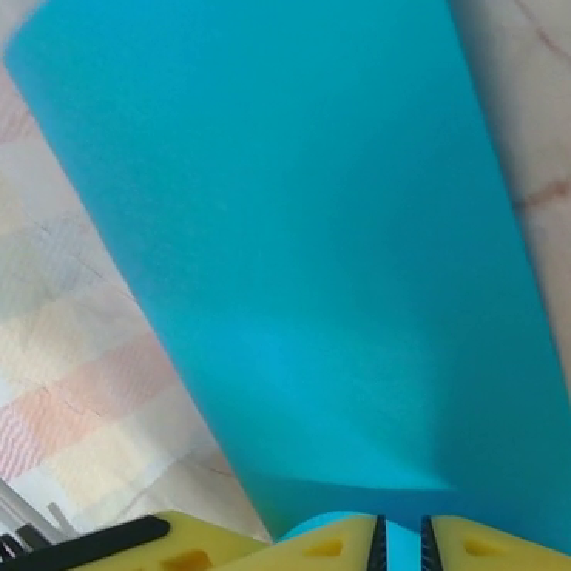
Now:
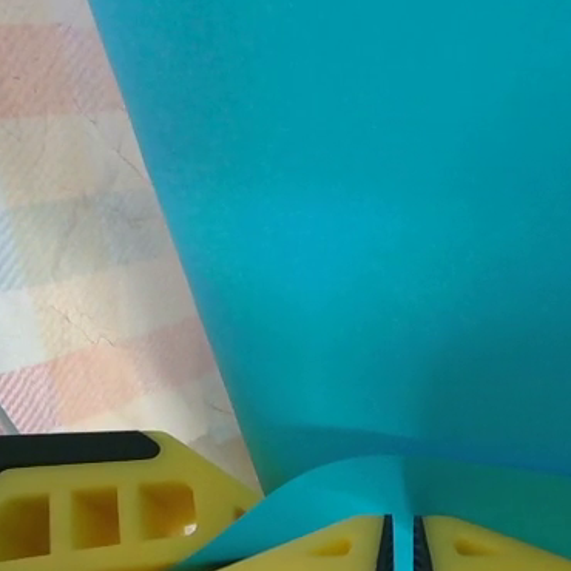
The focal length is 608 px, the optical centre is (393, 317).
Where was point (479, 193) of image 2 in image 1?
[416, 335]
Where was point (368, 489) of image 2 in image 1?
hidden
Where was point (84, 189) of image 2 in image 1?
[45, 283]
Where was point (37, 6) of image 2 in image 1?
out of view
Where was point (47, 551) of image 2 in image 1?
out of view
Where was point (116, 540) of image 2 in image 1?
out of view
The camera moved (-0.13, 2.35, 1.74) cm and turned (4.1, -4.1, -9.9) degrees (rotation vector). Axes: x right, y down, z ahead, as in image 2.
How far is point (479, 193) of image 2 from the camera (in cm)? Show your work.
Match in image 1: (416, 335)
Lens distortion: small
With the camera's turn undone = (416, 335) rotated by (-4.1, 4.1, 9.9) degrees = (453, 386)
Disparity in y = 386 − 193 = 193 px
Pixels from centre = 386 − 317 = 69 px
Depth = (focal length × move down − pixels from centre × move ahead) / disparity = (608 × 2.35 − 69 × 1.74) / 193 = (1428.8 − 120.06) / 193 = 1308.74 / 193 = 6.8 cm
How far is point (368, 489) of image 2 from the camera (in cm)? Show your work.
Match in image 1: hidden, so can't triangulate
Estimated depth ≈ 10.0 cm
